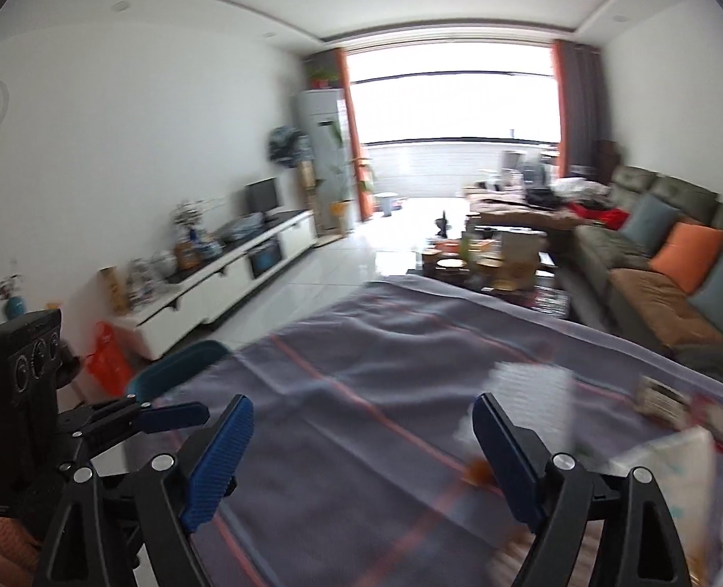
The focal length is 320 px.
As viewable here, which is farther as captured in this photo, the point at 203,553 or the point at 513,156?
the point at 513,156

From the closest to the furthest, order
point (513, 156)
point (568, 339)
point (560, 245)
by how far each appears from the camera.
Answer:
1. point (568, 339)
2. point (560, 245)
3. point (513, 156)

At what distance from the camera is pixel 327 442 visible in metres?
0.236

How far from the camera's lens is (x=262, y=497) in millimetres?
193

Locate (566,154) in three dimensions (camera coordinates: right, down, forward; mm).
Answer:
(2276, -1597, 2709)

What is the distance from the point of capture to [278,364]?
1.099 feet

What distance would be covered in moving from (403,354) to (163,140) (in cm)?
229.4

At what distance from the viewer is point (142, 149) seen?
1.542 m

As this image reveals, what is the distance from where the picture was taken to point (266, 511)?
0.594ft

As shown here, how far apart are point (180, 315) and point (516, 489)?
74.81 inches

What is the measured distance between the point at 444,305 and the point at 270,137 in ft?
10.171

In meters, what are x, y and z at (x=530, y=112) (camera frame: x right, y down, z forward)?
(2.277, -2.506, 3.285)

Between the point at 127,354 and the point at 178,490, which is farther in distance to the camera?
the point at 127,354

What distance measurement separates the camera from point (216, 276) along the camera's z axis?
6.161 ft

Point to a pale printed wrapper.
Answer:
(683, 478)

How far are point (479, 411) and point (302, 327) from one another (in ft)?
1.032

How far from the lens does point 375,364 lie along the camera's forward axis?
319 mm

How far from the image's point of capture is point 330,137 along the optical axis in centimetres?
313.9
